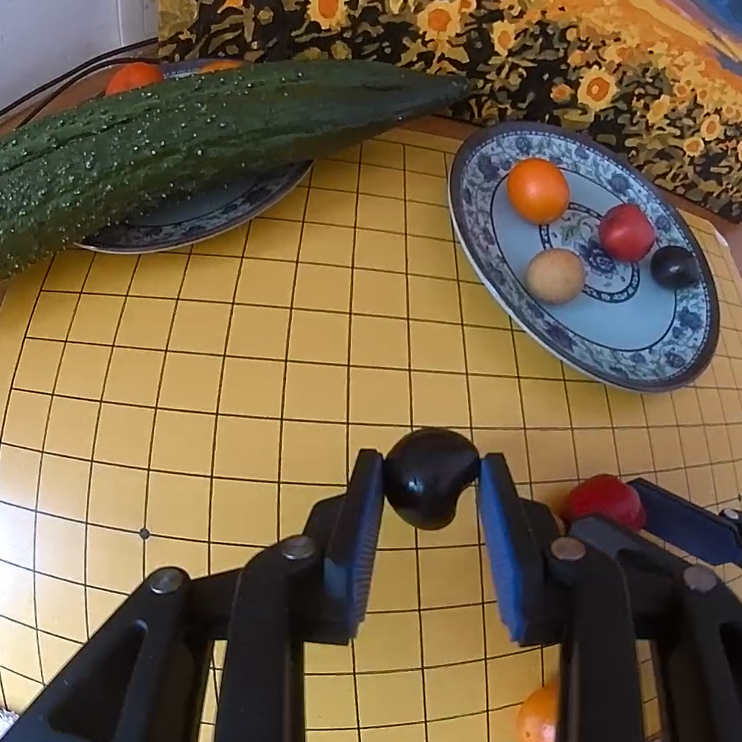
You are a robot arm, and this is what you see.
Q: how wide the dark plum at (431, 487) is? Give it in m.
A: About 0.023 m across.
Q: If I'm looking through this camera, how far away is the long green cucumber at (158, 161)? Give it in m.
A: Roughly 0.124 m.
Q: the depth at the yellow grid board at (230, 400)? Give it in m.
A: It's about 0.145 m away.
